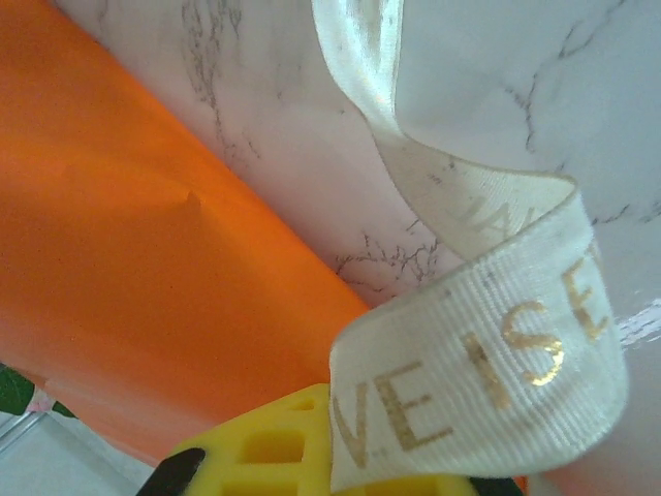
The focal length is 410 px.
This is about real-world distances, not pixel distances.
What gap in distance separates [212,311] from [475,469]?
104mm

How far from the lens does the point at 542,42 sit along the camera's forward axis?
0.090m

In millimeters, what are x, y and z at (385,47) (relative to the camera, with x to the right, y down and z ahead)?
(15, -54, 107)

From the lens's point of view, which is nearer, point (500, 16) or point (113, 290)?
point (500, 16)

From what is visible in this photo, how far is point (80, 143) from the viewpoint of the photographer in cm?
13.8

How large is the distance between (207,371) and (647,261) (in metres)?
0.136

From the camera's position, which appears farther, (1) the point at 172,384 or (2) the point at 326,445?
(1) the point at 172,384

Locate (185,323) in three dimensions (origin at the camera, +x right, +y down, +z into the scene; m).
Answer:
(-0.050, 0.025, 0.140)

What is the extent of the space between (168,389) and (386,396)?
0.396 ft

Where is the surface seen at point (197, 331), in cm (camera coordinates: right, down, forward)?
(-4.6, 2.7, 14.0)

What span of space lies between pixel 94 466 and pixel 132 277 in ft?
2.542

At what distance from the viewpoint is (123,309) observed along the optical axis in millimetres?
142

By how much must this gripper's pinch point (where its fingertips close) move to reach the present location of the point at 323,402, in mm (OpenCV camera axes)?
(-2, -6, -12)

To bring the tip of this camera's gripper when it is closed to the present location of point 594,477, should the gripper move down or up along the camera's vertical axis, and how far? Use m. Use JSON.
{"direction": "down", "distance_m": 0.052}

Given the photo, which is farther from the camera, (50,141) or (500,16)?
(50,141)

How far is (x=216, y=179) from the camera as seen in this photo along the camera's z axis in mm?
148

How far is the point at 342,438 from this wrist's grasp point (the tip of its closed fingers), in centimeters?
3.5

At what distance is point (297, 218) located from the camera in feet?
0.512

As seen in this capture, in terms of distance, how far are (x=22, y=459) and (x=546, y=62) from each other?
0.922 meters

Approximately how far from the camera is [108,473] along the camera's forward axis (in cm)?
71.8

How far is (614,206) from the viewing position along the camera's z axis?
102 millimetres

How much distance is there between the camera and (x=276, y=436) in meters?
0.072

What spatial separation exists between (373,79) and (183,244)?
80mm

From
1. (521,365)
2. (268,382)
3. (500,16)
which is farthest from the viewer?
(268,382)

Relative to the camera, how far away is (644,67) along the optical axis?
0.278 feet

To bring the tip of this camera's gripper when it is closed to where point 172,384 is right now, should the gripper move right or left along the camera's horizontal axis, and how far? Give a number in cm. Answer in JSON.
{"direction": "left", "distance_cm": 5.8}

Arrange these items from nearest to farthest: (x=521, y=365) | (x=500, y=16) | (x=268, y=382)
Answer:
1. (x=521, y=365)
2. (x=500, y=16)
3. (x=268, y=382)
